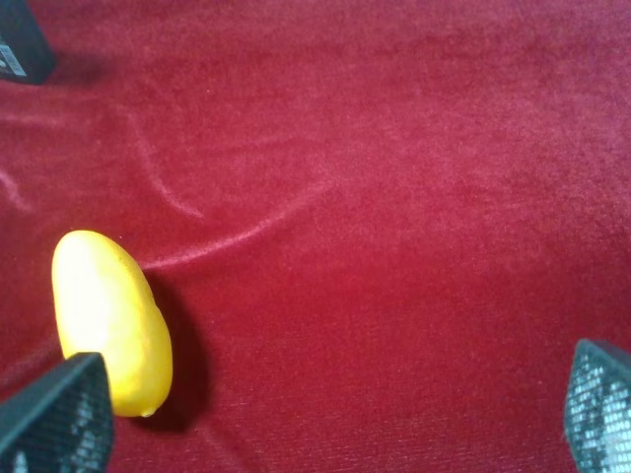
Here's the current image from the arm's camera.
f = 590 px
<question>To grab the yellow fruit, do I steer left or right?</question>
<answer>The lateral correction needed for the yellow fruit is to the left.</answer>
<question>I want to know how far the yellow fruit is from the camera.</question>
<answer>The distance from the camera to the yellow fruit is 33.5 centimetres.</answer>
